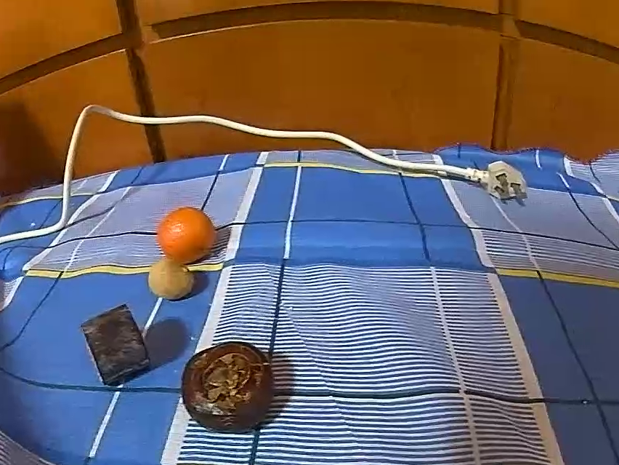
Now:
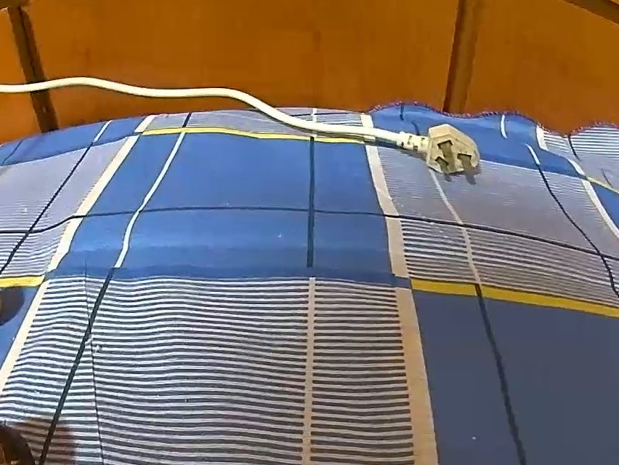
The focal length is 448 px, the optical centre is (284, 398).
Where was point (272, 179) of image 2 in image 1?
[382, 202]
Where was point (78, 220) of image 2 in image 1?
[240, 226]
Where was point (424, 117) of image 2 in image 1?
[477, 155]
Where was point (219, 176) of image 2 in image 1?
[341, 199]
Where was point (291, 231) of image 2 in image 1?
[408, 237]
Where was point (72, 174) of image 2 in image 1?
[211, 193]
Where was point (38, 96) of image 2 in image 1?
[150, 129]
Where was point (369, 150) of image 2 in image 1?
[444, 182]
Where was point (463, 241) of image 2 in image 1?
[524, 244]
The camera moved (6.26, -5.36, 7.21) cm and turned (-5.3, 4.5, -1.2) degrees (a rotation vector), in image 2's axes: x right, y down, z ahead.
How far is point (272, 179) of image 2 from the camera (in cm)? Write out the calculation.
Same point in image 1: (382, 202)
Lens distortion: too large to triangulate
Depth by eye ≈ 24.0 cm
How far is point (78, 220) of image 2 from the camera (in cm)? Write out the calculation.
Same point in image 1: (240, 226)
Lens distortion: too large to triangulate
Depth by eye ≈ 22.2 cm
